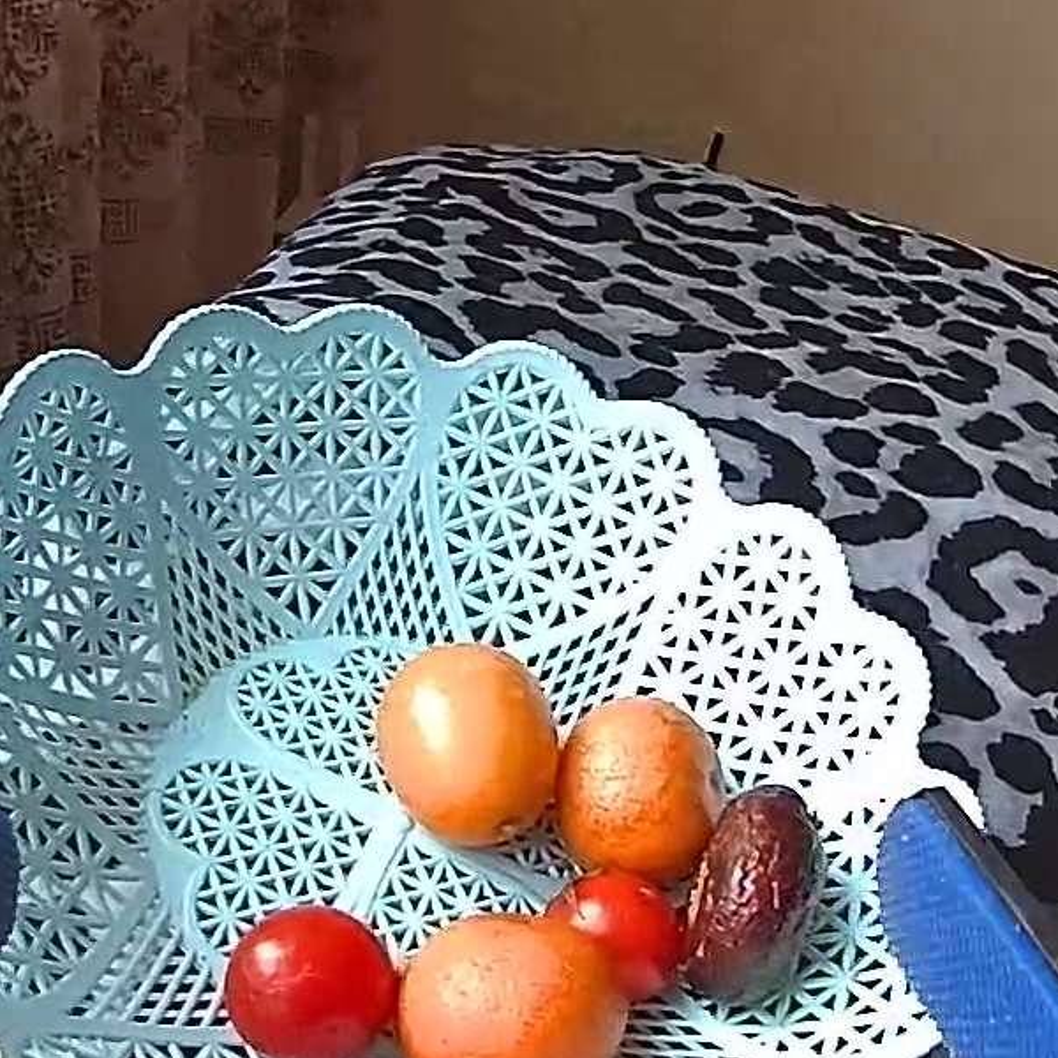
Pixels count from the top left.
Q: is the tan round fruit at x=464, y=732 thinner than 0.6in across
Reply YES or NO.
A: NO
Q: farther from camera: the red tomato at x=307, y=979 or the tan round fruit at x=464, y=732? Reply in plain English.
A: Seen from the camera, of the red tomato at x=307, y=979 and the tan round fruit at x=464, y=732 the further one is the tan round fruit.
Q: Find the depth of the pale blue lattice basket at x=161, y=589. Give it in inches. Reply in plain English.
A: The pale blue lattice basket at x=161, y=589 lies at roughly 9.3in from the camera.
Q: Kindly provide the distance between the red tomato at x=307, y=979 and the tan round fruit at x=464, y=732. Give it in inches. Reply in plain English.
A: The Euclidean distance from the red tomato at x=307, y=979 to the tan round fruit at x=464, y=732 measures 2.3in.
